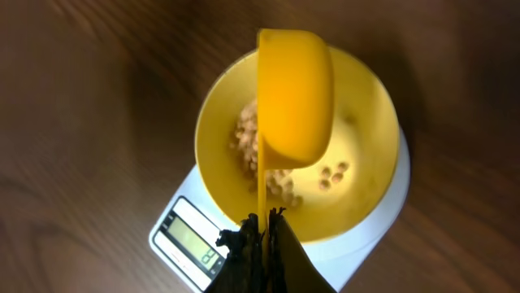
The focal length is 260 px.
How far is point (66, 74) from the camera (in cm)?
30.5
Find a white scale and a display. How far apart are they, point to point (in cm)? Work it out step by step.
White scale: pixel (183, 237), depth ≈ 23.1 cm
Display: pixel (203, 252), depth ≈ 22.5 cm
Offset in the image plane ≈ 2.2 cm
Depth offset = 23.1 - 22.5 = 0.6 cm
Straight-line distance = sqrt(offset in the image plane^2 + depth offset^2) = sqrt(2.2^2 + 0.6^2) = 2.3 cm
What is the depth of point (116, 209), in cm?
27.0
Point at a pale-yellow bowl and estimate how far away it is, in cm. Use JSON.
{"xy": [363, 145], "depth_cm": 17.6}
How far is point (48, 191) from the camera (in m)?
0.29
